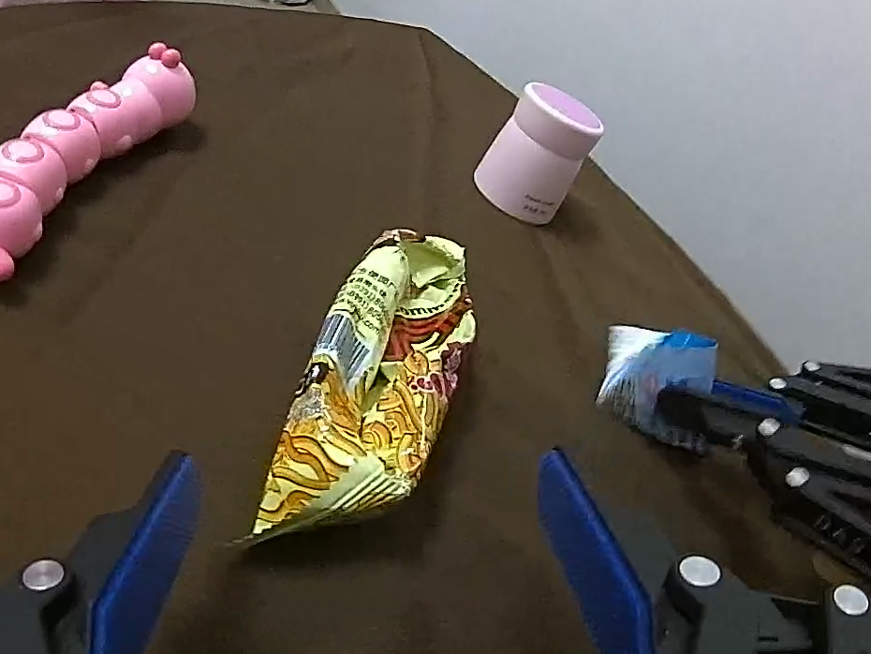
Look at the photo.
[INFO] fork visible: NO.
[INFO] crumpled yellow snack wrapper position in the image: (372, 385)
[INFO] pixel of the pink caterpillar toy: (72, 157)
[INFO] pixel of the pink cylindrical jar: (536, 150)
